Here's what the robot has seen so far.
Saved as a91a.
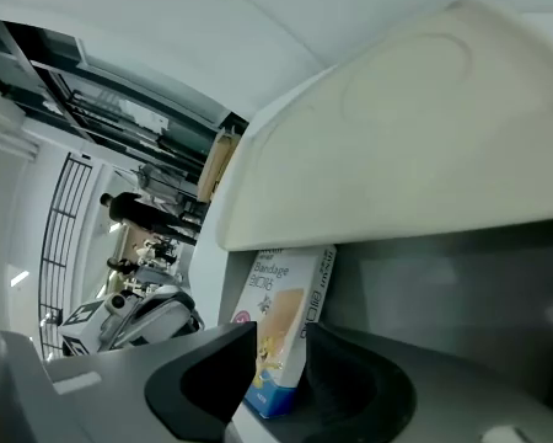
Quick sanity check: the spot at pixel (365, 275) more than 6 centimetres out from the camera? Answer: Yes.
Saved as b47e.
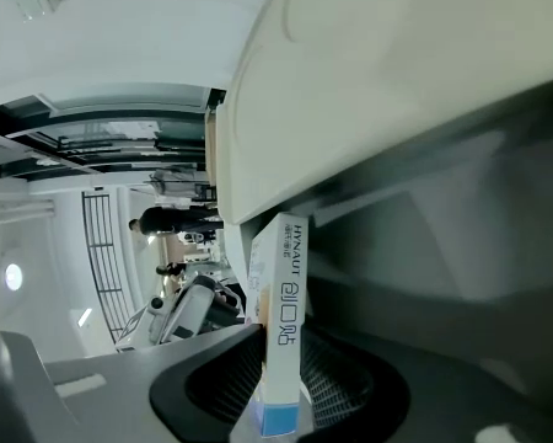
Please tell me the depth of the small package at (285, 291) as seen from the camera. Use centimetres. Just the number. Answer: 10.3
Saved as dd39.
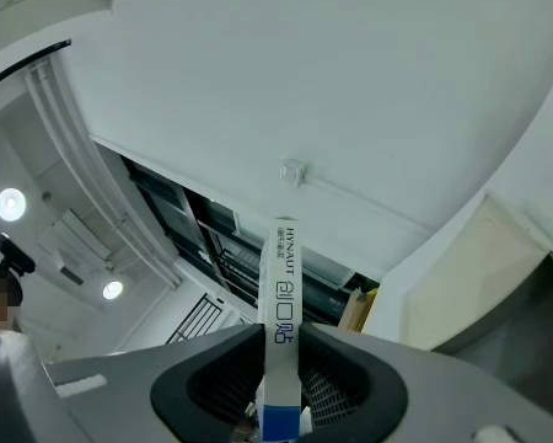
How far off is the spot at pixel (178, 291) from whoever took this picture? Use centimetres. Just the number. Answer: 408.9
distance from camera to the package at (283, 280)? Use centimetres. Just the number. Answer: 10.9
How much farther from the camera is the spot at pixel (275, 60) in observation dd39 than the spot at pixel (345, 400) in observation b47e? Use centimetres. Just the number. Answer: 39.8
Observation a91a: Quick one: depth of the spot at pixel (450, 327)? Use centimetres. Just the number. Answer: 6.5
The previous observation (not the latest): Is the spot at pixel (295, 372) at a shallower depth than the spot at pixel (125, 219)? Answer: Yes.
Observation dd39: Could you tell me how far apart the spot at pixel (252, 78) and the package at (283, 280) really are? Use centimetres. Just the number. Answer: 65.4
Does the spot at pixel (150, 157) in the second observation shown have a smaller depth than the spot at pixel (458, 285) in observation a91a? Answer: No.
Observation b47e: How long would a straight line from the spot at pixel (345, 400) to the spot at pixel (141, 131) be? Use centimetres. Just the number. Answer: 231.5
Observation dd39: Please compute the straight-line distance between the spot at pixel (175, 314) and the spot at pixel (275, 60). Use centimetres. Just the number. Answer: 475.9
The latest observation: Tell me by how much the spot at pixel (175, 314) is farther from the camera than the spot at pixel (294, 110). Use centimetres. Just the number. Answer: 320.1
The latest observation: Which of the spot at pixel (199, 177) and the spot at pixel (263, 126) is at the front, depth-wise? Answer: spot at pixel (263, 126)
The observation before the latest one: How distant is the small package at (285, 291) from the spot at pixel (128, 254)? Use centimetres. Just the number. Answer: 399.1
